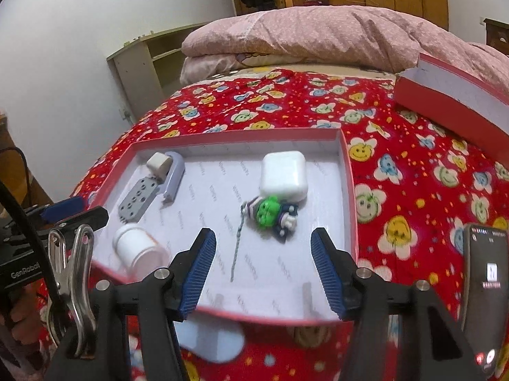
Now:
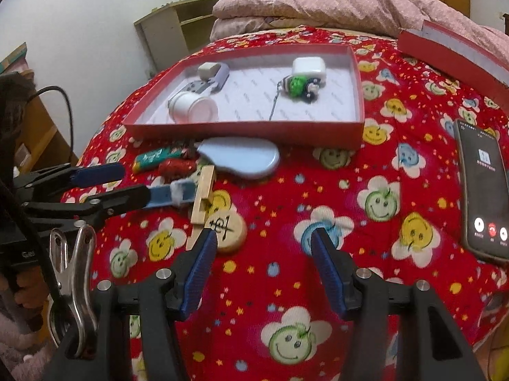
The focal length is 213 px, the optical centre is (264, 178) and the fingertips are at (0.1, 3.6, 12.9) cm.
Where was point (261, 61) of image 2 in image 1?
[224, 150]
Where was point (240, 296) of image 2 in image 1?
out of view
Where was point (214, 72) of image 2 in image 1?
[165, 171]
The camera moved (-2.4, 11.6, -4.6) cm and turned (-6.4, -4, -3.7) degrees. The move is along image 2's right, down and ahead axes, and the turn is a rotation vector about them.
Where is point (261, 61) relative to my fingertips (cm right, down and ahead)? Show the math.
Same point in image 1: (224, 150)
Lens distortion: too large to triangulate
Estimated depth ≈ 28.9 cm
Right of the camera ≈ -0.4 cm
Down from the camera ≈ -17.8 cm
Offset = (right, down, depth) - fingertips = (-0.4, -17.8, 28.9) - (0.1, 3.6, 12.9) = (-0.5, -21.4, 16.0) cm
Between the fingers? no
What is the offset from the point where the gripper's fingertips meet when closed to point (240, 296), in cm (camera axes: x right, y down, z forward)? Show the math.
Same point in image 1: out of view, so can't triangulate
Estimated depth ≈ 12.3 cm
Right of the camera ≈ -1.6 cm
Down from the camera ≈ 7.8 cm
Offset = (right, down, depth) - fingertips = (-1.6, 7.8, 12.3) - (0.1, 3.6, 12.9) = (-1.7, 4.2, -0.6) cm
Between the fingers? no
